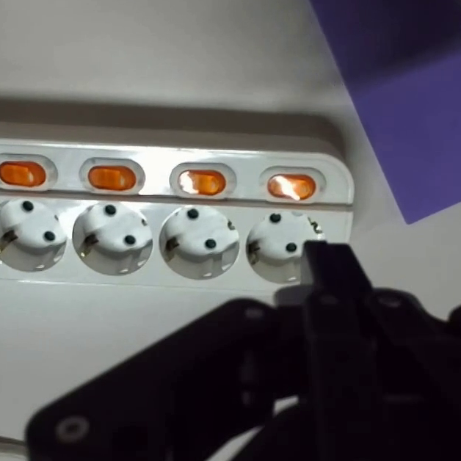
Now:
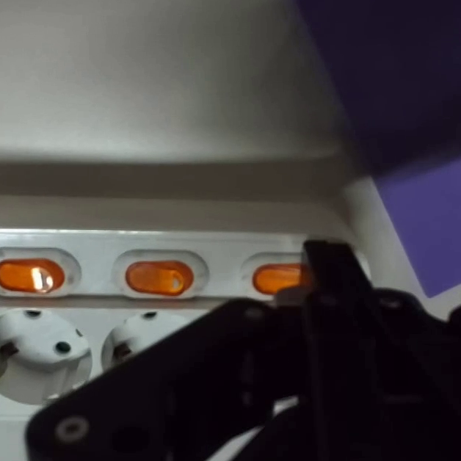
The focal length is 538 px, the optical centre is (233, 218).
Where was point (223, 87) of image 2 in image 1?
[250, 49]
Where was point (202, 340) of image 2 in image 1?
on the gripper
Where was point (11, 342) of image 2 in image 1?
[93, 234]
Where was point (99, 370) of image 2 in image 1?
[157, 251]
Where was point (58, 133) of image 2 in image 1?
[131, 82]
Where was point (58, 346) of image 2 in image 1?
[126, 239]
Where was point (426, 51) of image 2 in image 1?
[401, 23]
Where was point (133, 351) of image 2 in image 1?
[180, 243]
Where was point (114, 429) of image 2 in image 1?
on the gripper
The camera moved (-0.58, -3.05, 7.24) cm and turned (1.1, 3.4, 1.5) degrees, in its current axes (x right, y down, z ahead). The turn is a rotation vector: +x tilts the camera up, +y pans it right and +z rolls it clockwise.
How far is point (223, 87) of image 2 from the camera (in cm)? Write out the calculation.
Match in image 1: (250, 49)
Lens distortion: small
Corrected for the turn = (250, 49) rotated by (-1.1, -3.4, -1.5) degrees = (214, 60)
Disparity in y = 60 - 87 = -27 px
Pixels from centre = 60 - 218 = -158 px
Depth = (focal length * move down - pixels from centre * move ahead) / disparity = (538 * (-3.05) - (-158) * 7.24) / (-27) = (-1640.9 - (-1143.92)) / (-27) = -496.98 / (-27) = 18.4 cm
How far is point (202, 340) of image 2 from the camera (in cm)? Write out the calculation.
Match in image 1: it moves with the camera, so can't triangulate
Depth ~ 10.9 cm
